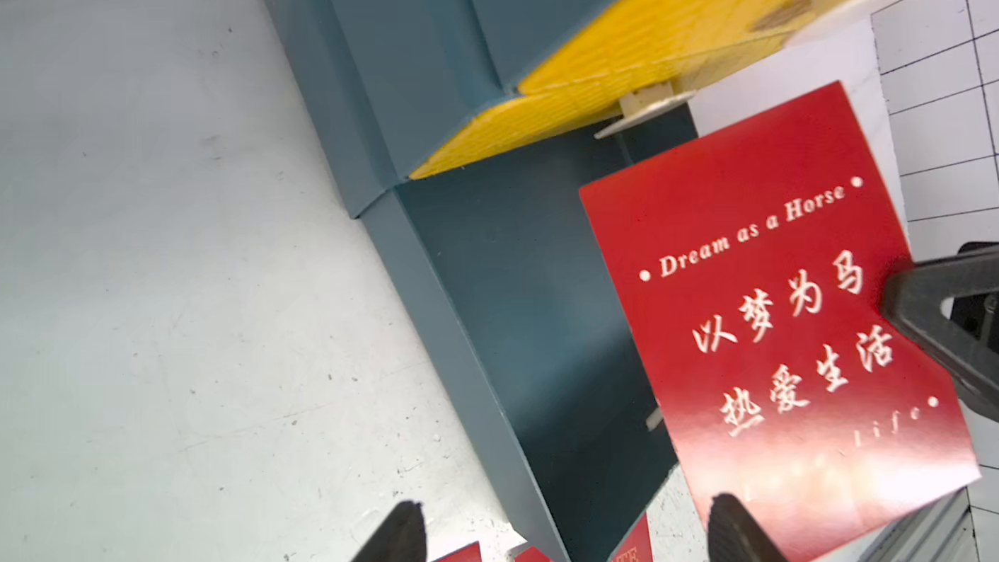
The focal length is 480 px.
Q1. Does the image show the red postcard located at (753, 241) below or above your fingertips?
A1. above

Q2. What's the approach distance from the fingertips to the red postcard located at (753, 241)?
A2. 77 millimetres

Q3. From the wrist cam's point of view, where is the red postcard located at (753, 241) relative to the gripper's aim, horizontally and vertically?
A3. 64 millimetres to the right; 19 millimetres up

